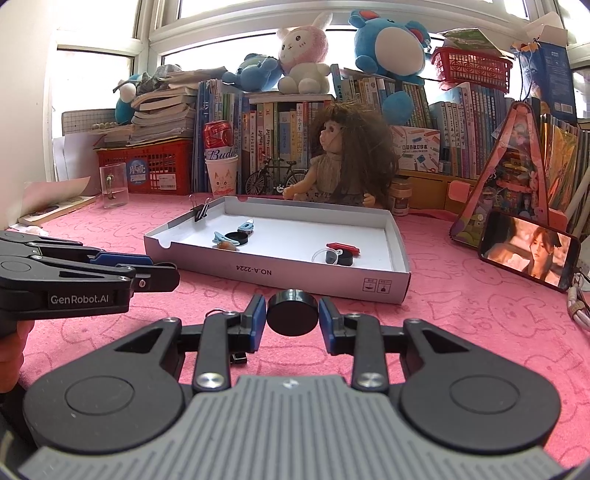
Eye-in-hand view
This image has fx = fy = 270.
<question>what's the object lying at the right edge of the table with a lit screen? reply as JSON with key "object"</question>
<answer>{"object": "smartphone"}</answer>
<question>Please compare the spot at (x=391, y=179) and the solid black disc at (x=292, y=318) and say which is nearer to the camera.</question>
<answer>The solid black disc at (x=292, y=318)</answer>
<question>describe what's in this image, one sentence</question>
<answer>A black gripper holds a round black object over a pink-covered table with a shallow white tray of small items, with a doll, books and plush toys by the windows behind.</answer>
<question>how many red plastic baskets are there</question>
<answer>two red baskets</answer>
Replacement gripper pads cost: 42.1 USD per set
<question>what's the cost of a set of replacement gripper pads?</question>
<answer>A set of replacement gripper pads costs 42.1 USD.</answer>
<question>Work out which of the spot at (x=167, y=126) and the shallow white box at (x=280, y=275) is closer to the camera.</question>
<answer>The shallow white box at (x=280, y=275)</answer>
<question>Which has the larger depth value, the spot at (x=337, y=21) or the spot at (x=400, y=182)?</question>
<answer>The spot at (x=337, y=21)</answer>
